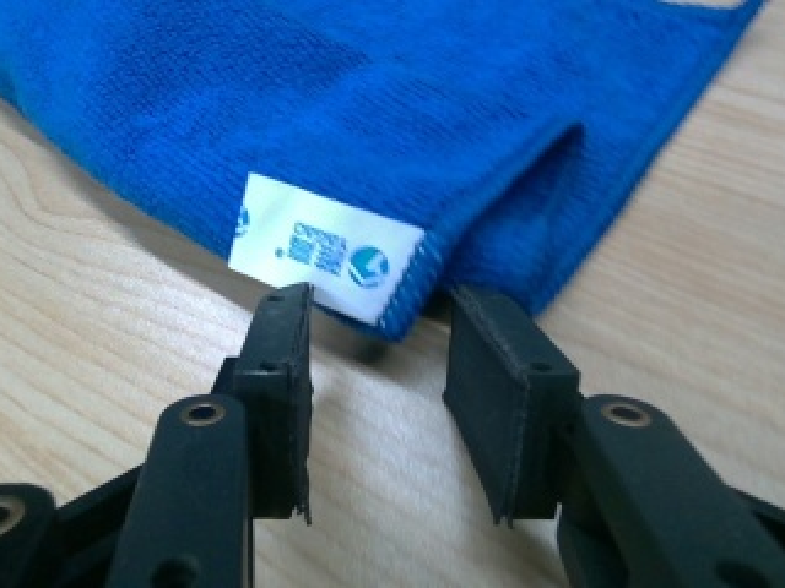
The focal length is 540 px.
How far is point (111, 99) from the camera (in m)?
0.155
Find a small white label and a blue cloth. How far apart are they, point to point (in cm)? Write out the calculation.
Small white label: at (312, 238), depth ≈ 9.9 cm
Blue cloth: at (474, 116), depth ≈ 13.2 cm
Offset in the image plane ≈ 5.1 cm
Depth offset = 13.2 - 9.9 = 3.3 cm
Total distance = √(offset in the image plane² + depth offset²) = √(5.1² + 3.3²) = 6.1 cm
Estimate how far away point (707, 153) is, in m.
0.130
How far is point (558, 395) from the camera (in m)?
0.069
